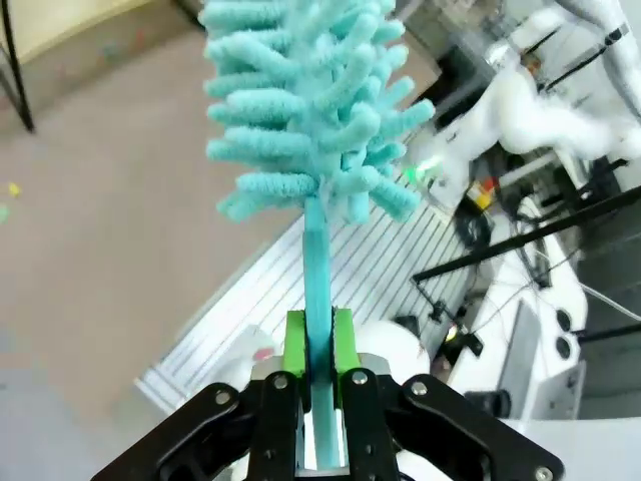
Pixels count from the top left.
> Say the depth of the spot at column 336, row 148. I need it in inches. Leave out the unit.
4.6
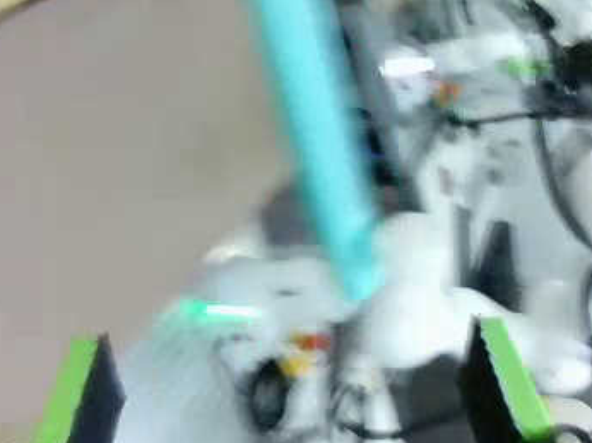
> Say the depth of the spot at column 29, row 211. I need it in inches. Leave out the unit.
24.0
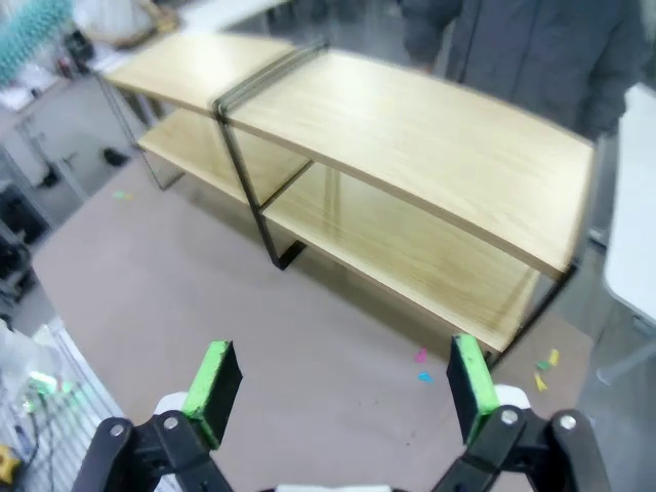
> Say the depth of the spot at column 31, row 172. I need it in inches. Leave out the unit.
93.0
